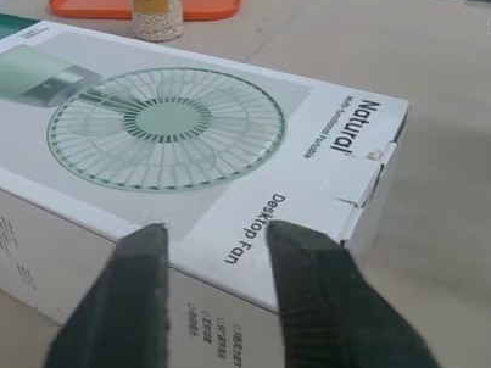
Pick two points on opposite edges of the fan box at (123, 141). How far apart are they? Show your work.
Real span ≈ 16.4 cm
Edges: (41, 313), (168, 48)
Span in pixels = √((168 − 41)² + (313 − 48)²) = 294 px
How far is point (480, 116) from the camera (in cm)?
38.7
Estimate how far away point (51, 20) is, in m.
0.605
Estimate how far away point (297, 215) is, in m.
0.171
